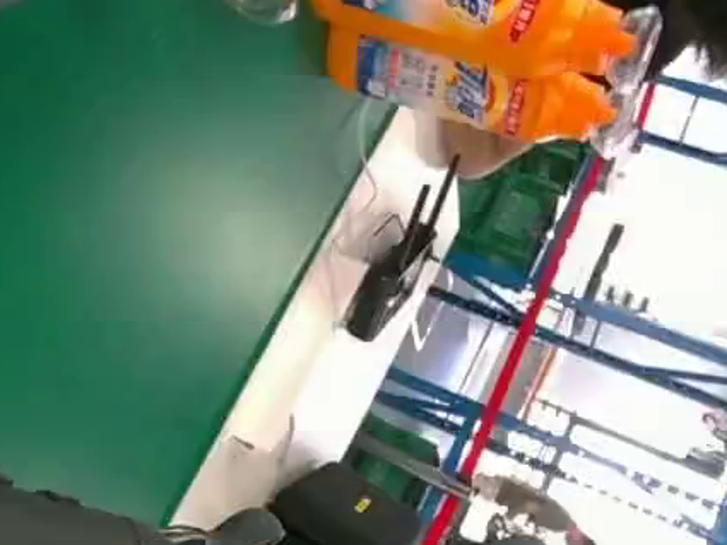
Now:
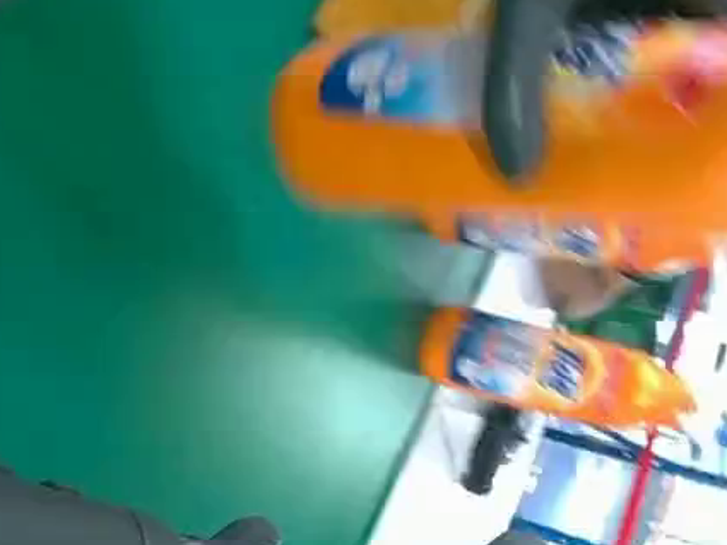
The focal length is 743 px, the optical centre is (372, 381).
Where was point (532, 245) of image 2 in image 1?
[428, 100]
